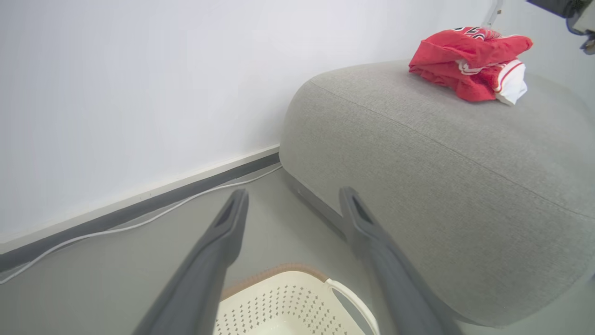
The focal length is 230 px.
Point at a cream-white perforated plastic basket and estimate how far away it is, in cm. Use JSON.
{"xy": [284, 303], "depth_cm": 39.1}
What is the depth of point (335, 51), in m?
0.660
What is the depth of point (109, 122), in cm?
39.9
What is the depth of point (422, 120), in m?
0.345
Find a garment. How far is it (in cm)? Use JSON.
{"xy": [466, 59], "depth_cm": 34.3}
